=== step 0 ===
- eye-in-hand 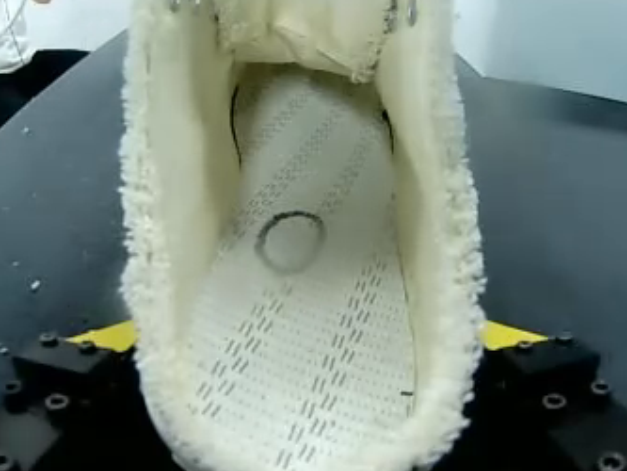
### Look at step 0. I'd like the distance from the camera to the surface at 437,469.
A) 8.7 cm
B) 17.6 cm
A

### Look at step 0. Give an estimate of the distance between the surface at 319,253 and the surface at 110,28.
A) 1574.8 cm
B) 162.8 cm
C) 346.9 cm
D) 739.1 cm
B

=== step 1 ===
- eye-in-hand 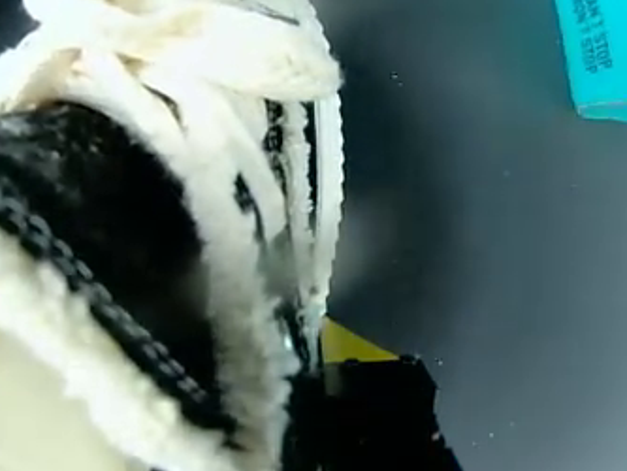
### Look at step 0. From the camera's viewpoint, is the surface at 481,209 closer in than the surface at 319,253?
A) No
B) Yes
A

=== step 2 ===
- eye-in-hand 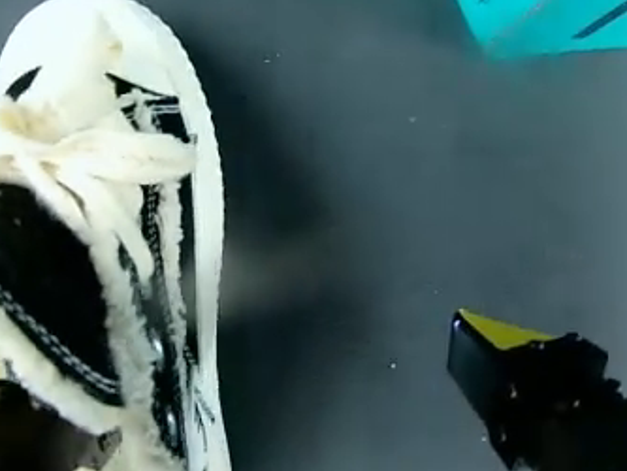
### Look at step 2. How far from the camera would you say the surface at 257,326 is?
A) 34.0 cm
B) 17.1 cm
B

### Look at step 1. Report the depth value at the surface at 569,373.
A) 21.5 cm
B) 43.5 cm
A

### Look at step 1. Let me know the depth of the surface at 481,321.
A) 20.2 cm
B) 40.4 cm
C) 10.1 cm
A

